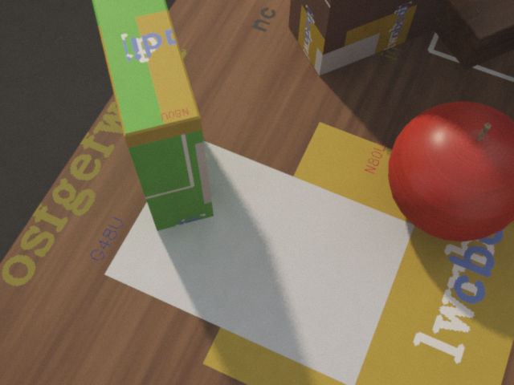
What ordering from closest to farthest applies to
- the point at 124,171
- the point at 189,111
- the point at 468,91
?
the point at 189,111 → the point at 124,171 → the point at 468,91

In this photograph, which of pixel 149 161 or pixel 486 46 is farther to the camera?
pixel 486 46

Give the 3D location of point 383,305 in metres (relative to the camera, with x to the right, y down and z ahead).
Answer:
(0.058, 0.052, 0.292)

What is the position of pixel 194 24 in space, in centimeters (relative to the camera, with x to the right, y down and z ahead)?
(-3.5, -9.5, 36.3)

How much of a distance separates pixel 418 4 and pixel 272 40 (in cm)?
8.0

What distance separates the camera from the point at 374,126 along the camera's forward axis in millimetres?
334

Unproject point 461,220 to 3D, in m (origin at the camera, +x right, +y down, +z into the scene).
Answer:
(0.085, 0.012, 0.267)

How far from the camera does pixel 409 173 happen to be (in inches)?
10.76

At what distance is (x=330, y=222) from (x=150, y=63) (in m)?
0.12

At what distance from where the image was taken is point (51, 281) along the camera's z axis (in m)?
0.30

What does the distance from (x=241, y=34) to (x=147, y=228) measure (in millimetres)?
127

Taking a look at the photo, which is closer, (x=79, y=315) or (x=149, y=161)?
(x=149, y=161)

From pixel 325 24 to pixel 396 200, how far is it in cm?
9.3

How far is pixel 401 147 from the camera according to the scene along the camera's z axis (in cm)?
28.0

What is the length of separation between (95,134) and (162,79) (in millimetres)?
105

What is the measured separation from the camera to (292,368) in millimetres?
280

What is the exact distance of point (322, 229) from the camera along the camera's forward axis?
1.012 feet

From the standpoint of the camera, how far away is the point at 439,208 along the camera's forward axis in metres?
0.27

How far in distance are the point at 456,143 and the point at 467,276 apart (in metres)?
0.07

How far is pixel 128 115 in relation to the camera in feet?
0.76

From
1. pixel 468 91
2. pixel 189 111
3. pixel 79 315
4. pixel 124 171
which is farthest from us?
pixel 468 91

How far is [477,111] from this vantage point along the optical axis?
27.3cm
